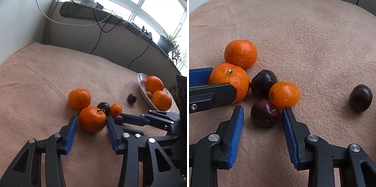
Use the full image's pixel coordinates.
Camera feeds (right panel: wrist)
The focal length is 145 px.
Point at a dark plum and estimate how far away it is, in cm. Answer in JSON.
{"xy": [264, 113], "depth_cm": 11.2}
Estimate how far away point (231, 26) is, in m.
0.224
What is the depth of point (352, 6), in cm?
20.2
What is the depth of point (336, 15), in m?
0.191
